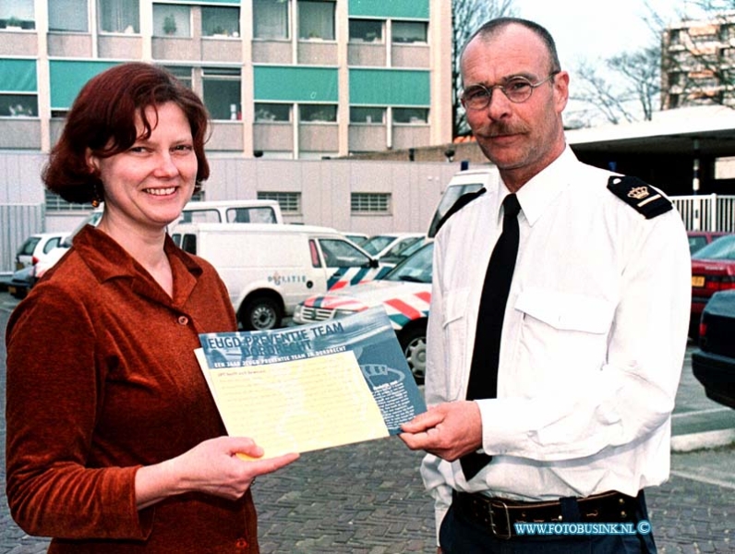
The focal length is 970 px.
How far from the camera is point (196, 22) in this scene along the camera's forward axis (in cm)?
3722

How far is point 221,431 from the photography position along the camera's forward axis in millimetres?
2223

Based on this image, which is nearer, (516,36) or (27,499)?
(27,499)

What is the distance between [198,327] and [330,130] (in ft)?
125

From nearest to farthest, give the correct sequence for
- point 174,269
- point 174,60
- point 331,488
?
point 174,269 < point 331,488 < point 174,60

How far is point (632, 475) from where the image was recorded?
2.39 meters

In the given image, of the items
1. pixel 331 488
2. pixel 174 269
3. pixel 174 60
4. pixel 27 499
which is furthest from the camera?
pixel 174 60

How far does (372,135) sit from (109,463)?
39.0 meters

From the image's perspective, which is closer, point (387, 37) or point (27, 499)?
point (27, 499)

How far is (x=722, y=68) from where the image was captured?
3294cm

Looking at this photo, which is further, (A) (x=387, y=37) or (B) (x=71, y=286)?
(A) (x=387, y=37)

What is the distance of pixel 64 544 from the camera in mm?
2115

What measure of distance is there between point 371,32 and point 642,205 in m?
38.7

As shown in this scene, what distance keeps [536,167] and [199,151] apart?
878 millimetres

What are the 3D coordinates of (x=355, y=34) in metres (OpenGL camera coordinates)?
(-0.51, 9.88, -39.47)

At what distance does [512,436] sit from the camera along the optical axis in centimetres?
226

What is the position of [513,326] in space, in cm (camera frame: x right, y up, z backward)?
(37, -13, -246)

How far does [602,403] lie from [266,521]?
164 inches

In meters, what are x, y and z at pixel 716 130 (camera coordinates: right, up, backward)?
(8.67, 3.63, -24.03)

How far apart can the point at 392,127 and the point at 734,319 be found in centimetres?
3406

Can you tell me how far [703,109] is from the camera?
41.9m

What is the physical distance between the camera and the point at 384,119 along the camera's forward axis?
40688mm

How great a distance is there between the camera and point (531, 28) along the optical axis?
254cm
